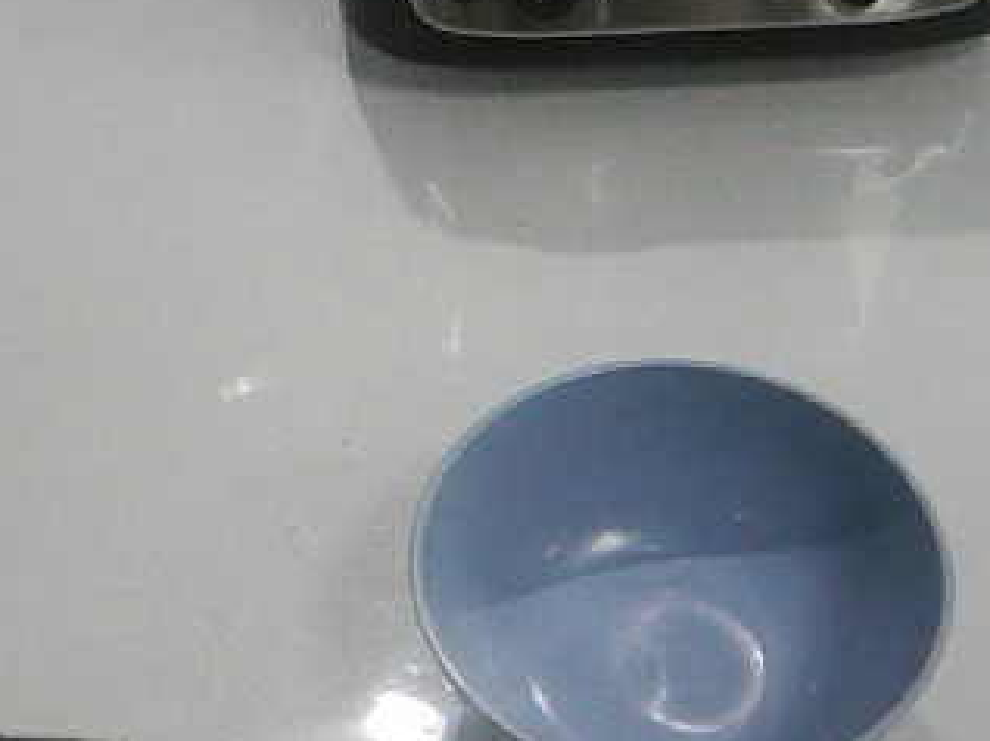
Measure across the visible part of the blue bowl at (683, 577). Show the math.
Actual size ≈ 13.3 cm
Opposite edges: (429, 493), (931, 661)
Apparent size = √((931 − 429)² + (661 − 493)²) = 529 px
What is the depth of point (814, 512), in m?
0.423
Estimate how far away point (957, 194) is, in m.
0.545
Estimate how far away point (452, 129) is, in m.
0.574
